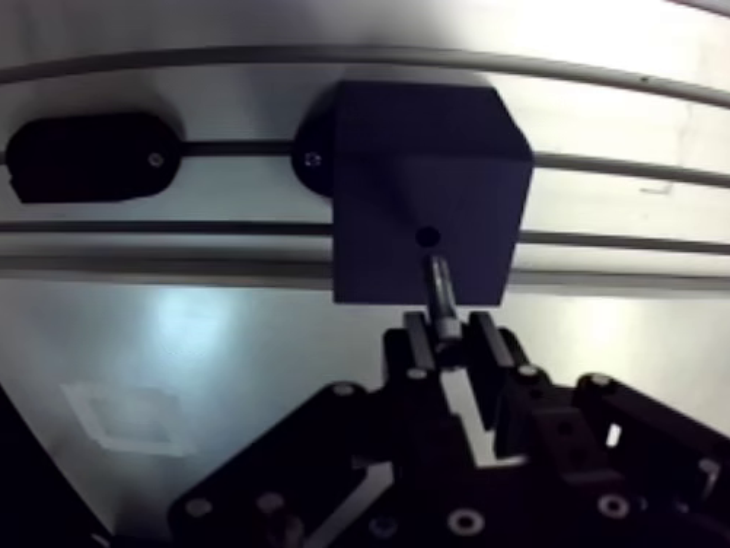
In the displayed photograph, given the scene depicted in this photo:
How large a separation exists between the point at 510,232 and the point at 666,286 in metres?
0.174

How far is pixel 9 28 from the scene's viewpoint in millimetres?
217

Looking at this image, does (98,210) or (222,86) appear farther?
(98,210)

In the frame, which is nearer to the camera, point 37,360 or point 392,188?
point 392,188

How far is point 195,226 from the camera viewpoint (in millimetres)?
307

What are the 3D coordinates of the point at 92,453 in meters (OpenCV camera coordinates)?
(-0.250, 0.166, 0.452)

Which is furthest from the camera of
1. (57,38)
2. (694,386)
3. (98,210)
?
(694,386)

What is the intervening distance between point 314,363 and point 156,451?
189 mm

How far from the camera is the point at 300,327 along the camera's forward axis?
0.339m

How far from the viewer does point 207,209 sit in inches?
11.62

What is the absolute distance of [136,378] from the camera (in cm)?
37.4

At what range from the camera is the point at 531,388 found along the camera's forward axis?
0.130m

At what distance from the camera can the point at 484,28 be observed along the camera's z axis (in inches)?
9.01

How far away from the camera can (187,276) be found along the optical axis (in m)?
0.315

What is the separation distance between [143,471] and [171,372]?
0.166 meters

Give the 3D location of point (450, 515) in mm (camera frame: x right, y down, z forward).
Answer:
(14, 38, 81)

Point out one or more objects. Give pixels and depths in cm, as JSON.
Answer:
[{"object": "holder", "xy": [91, 155], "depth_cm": 25.3}, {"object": "dark block", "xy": [426, 190], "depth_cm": 20.6}, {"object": "bolt", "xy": [437, 292], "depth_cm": 18.8}]

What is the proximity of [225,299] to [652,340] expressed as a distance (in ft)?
0.932
